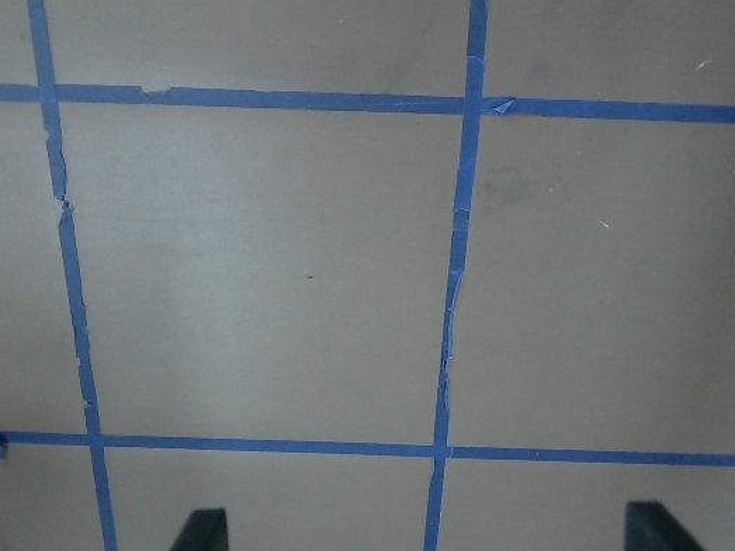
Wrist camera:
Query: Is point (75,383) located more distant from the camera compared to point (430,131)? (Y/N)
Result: Y.
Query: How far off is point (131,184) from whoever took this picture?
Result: 39.3 centimeters.
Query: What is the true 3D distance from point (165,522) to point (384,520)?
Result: 16.3 centimeters.
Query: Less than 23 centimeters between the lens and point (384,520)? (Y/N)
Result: N.
